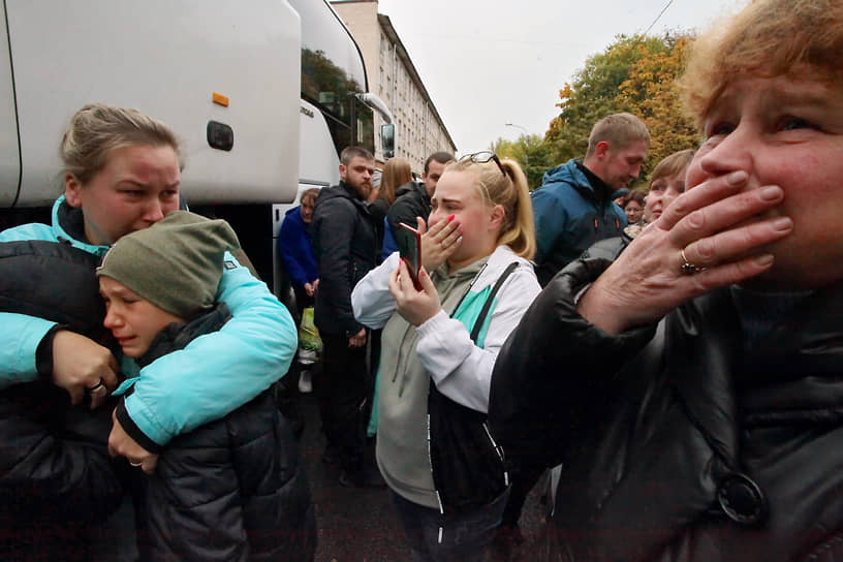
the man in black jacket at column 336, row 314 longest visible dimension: 1.77m
